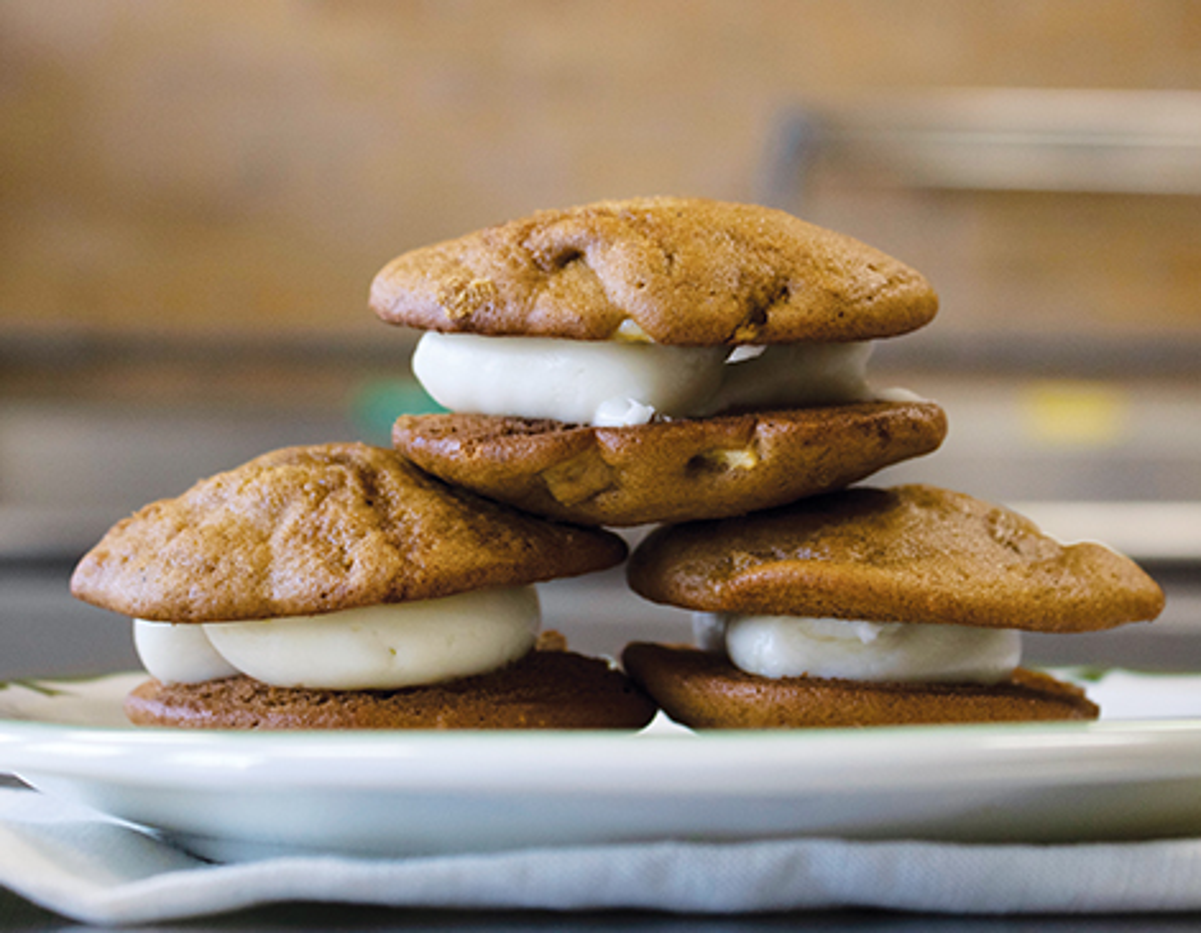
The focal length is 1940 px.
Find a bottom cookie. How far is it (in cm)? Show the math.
Pixel: (412, 709)
Opposite edges: (126, 709), (647, 699)
Size in the image = √((647 - 126)² + (709 - 699)²) = 521 px
True size ≈ 7.1 cm
Depth = focal length · true size / size in the image = 1940 · 7.1 / 521 = 26.4 cm
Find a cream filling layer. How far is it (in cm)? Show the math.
Pixel: (632, 379)
Opposite edges: (417, 374), (893, 394)
Size in the image = √((893 - 417)² + (394 - 374)²) = 476 px
True size ≈ 6.4 cm
Depth = focal length · true size / size in the image = 1940 · 6.4 / 476 = 26.1 cm
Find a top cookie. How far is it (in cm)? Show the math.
Pixel: (657, 279)
Opposite edges: (376, 279), (928, 285)
Size in the image = √((928 - 376)² + (285 - 279)²) = 552 px
True size ≈ 7.1 cm
Depth = focal length · true size / size in the image = 1940 · 7.1 / 552 = 25.0 cm
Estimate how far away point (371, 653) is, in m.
0.257
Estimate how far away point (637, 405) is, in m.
0.253
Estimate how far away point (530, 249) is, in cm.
25.5
